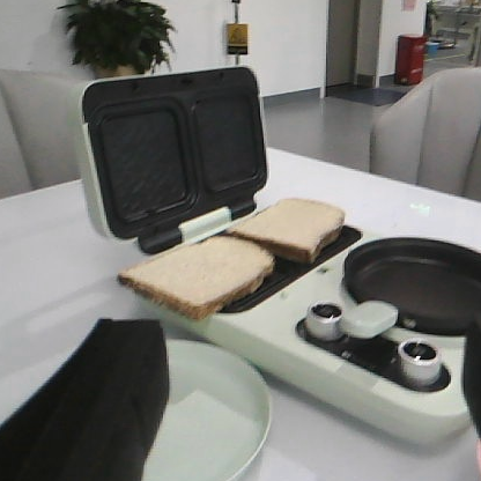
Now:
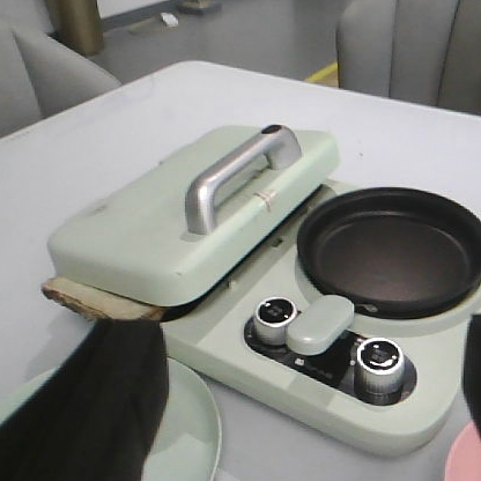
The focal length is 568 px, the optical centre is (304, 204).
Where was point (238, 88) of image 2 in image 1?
[284, 164]
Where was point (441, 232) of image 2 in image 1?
[471, 278]
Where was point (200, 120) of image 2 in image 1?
hidden
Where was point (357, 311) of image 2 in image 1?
[397, 323]
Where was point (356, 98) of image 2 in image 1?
[390, 183]
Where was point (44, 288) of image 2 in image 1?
[120, 276]
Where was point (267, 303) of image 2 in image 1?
[318, 306]
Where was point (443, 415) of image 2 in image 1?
hidden
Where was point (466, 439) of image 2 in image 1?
out of view
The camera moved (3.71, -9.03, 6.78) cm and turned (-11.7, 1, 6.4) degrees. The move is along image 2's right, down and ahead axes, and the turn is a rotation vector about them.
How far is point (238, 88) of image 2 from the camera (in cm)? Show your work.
Same point in image 1: (284, 164)
Lens distortion: small
Corrected for the turn = (284, 164) rotated by (11.7, -1, -6.4) degrees = (262, 47)
Shift in y = 47 - 88 = -41 px
Pixels from centre = 47 - 204 = -157 px
Depth = (focal length * move down - pixels from centre * move ahead) / shift = (568 * (-9.03) - (-157) * 6.78) / (-41) = (-5129.04 - (-1064.46)) / (-41) = -4064.58 / (-41) = 99.1 cm
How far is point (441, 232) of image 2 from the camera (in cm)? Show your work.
Same point in image 1: (471, 278)
Lens distortion: small
Corrected for the turn = (471, 278) rotated by (11.7, -1, -6.4) degrees = (461, 143)
Shift in y = 143 - 232 = -89 px
Pixels from centre = 143 - 204 = -61 px
Depth = (focal length * move down - pixels from centre * move ahead) / shift = (568 * (-9.03) - (-61) * 6.78) / (-89) = (-5129.04 - (-413.58)) / (-89) = -4715.46 / (-89) = 53.0 cm
